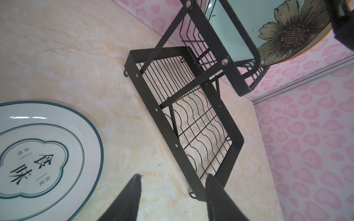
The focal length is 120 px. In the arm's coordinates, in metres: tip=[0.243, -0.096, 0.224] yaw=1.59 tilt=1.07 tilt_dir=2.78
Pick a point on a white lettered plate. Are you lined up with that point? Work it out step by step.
White lettered plate: pixel (47, 149)
Spot straight below the gripper: (110, 181)
Offset right in the picture: about -0.112 m
Offset up in the picture: about 0.047 m
Picture right, in the arm's axes = (cos(yaw), sin(yaw)) = (cos(1.59), sin(1.59)) = (-0.019, 1.000)
Picture up, in the arm's axes = (-sin(yaw), cos(yaw)) = (-1.000, -0.019)
Move = offset right * picture right + offset up * picture up = -0.112 * (-0.019, 1.000) + 0.047 * (-1.000, -0.019) = (-0.045, -0.113) m
Target = tip + move = (0.243, -0.096) + (-0.045, -0.113) = (0.198, -0.209) m
Length of the move = sqrt((-0.045)^2 + (-0.113)^2) = 0.122 m
Lined up (within 0.02 m)? 0.122 >= 0.02, so no
